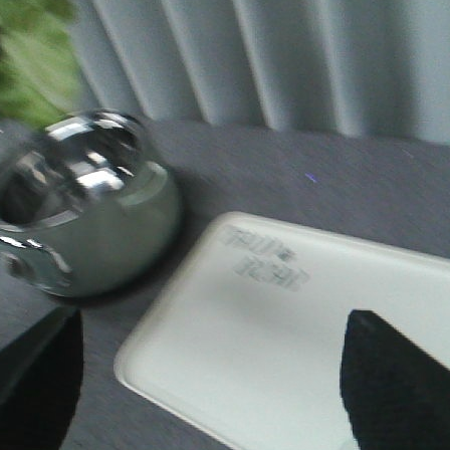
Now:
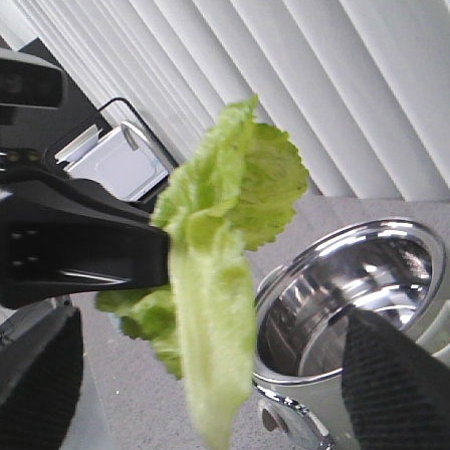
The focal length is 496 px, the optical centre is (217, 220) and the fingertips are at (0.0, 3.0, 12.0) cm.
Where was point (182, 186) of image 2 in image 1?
[2, 0]
